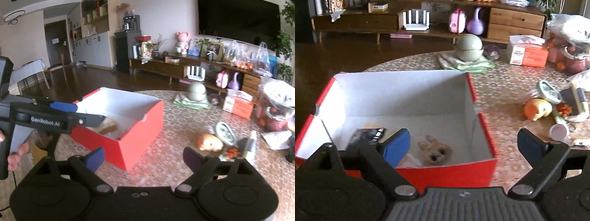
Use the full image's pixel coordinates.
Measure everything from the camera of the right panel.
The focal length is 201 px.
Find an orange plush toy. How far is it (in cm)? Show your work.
Pixel: (537, 109)
Edge pixels: (533, 98), (541, 118)
Size in pixels = √((541 − 533)² + (118 − 98)²) = 22 px
Real size ≈ 4.6 cm
Depth = focal length × real size ÷ size in pixels = 201 × 4.6 ÷ 22 = 42.0 cm
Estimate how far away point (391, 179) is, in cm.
6.7
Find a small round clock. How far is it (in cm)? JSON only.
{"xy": [548, 91], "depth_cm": 44.7}
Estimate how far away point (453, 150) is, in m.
0.352
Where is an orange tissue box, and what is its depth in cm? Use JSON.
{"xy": [529, 55], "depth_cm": 64.5}
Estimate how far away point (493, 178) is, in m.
0.309
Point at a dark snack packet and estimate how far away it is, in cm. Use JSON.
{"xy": [366, 136], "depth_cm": 28.4}
